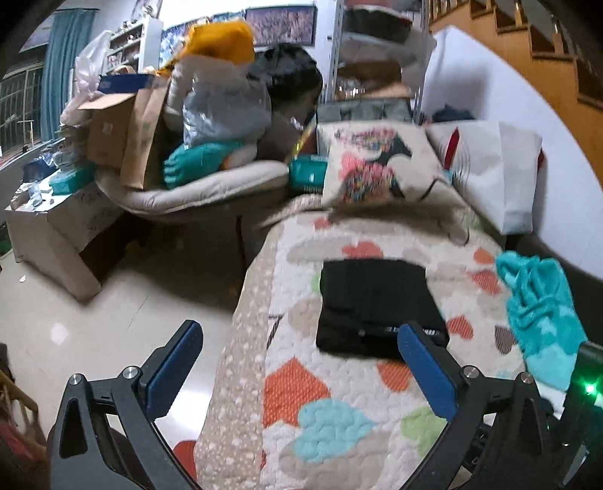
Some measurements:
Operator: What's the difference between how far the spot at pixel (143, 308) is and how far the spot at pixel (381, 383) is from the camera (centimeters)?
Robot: 47.1 centimetres
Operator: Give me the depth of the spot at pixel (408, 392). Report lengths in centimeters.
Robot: 25.3 centimetres
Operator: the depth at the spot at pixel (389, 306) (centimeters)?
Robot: 30.4 centimetres
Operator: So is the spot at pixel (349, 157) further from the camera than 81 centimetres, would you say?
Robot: No
